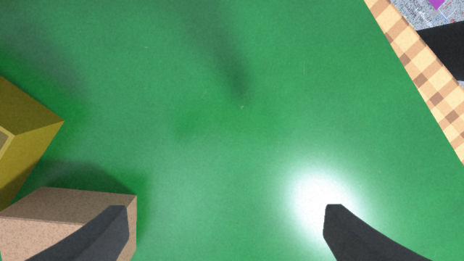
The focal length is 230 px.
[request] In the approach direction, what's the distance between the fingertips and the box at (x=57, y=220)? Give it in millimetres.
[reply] Around 31 millimetres
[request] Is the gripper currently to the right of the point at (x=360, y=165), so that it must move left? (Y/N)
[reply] N
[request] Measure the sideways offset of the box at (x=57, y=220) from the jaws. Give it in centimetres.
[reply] Left 9.6 centimetres
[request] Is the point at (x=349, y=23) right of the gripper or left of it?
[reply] Right
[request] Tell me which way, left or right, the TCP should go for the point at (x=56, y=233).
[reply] Left
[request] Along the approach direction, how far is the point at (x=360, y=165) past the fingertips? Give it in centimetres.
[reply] Around 6.0 centimetres
